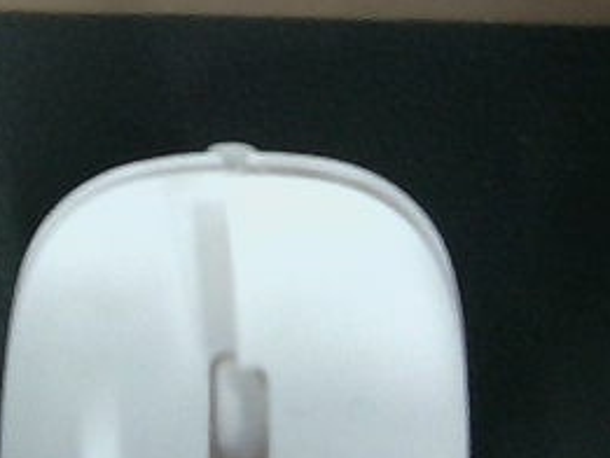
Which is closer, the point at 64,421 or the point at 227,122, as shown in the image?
the point at 64,421

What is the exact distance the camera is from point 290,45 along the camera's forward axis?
161mm

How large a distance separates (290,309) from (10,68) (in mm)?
57

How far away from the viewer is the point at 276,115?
0.163m

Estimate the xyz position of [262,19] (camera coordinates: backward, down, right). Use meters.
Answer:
(-0.159, -0.031, -0.006)

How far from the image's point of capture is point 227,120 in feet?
0.530

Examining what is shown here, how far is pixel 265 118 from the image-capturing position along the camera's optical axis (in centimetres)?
16.3

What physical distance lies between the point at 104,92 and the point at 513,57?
0.061m

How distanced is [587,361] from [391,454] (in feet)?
0.193

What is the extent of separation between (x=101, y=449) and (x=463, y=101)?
76 millimetres

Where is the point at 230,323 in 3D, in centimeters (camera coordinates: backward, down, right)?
(-13.0, 1.1, -0.9)

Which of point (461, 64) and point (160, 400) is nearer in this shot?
point (160, 400)

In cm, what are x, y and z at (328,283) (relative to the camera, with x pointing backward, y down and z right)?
(-13.1, 0.6, 0.3)

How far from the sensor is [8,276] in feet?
0.528

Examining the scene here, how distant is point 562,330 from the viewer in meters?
0.180

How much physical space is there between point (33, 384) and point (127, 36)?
0.055 m

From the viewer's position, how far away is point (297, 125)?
6.45 inches

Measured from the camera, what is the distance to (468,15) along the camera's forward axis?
165 millimetres

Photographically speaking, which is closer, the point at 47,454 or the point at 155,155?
the point at 47,454

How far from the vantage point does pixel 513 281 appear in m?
0.177
